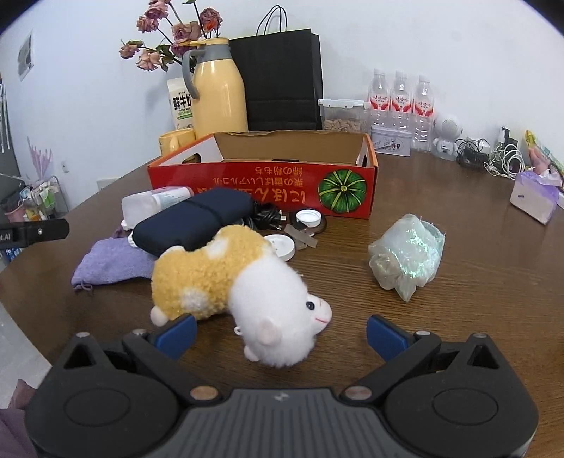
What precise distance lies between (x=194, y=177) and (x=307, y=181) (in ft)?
0.516

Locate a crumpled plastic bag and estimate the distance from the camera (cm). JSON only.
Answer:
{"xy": [408, 255], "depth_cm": 18.5}

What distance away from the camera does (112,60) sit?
0.730 meters

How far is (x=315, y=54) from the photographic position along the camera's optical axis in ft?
1.743

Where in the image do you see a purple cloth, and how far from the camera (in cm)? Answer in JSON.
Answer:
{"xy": [108, 262], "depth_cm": 26.6}

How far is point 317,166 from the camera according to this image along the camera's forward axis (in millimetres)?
293

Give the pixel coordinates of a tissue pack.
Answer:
(534, 195)

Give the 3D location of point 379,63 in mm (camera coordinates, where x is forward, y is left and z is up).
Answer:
(556, -273, 536)

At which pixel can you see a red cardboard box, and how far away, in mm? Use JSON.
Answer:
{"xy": [260, 184], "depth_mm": 328}

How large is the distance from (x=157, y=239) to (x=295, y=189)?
0.179 meters

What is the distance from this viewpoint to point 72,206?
142.0cm

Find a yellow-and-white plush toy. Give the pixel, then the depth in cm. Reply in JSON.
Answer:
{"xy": [232, 282], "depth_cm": 18.1}

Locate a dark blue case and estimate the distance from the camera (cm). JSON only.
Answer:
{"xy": [192, 220], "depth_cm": 24.1}

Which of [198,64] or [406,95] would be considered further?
[406,95]

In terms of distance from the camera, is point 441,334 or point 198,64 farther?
point 198,64

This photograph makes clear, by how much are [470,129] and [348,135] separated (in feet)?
1.517

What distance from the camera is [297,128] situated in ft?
2.113

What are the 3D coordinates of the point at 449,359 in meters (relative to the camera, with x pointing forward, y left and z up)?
(0.075, -0.060, -0.038)

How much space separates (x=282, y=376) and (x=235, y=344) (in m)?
0.044

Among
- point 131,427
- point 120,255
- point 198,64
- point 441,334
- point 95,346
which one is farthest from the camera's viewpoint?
point 198,64

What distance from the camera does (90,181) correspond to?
1210 millimetres

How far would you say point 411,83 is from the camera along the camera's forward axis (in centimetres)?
55.3

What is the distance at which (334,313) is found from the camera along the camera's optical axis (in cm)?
20.7
